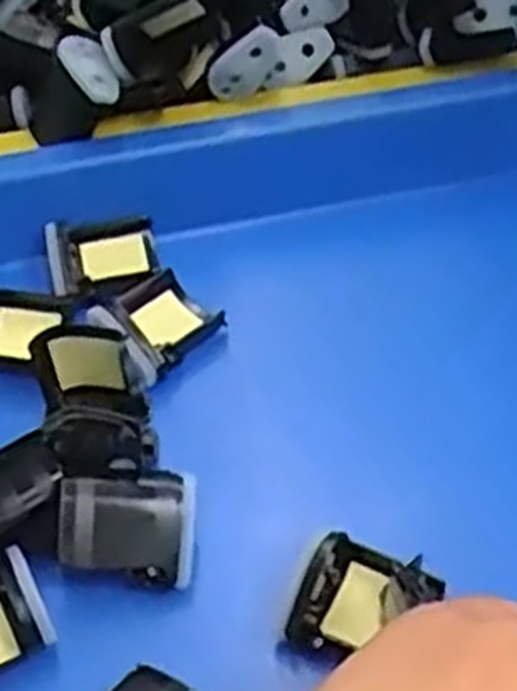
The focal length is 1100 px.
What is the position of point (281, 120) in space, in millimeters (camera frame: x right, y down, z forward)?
(9, -91, 442)

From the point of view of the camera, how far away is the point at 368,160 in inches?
17.59

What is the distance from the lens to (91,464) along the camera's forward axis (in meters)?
0.35

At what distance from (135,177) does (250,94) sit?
6.4 cm

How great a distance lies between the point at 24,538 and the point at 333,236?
0.18 meters

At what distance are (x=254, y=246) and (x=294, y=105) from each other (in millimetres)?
61

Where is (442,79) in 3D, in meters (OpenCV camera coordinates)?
(0.077, -0.111, 0.454)

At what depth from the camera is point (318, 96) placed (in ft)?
1.48

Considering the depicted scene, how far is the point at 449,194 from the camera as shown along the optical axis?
45.0 centimetres

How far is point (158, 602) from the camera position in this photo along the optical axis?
1.129ft

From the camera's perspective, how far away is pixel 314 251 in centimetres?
45.6

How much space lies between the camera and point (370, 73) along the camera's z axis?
0.46 metres

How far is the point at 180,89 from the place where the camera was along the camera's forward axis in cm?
45.5

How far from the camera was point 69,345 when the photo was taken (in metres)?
0.37

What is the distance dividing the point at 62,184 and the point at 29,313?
0.172 feet

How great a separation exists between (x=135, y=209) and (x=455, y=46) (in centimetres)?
15.2

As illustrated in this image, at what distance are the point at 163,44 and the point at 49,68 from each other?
0.05 metres

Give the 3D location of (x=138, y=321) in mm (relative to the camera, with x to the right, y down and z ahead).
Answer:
(-46, -9, 418)
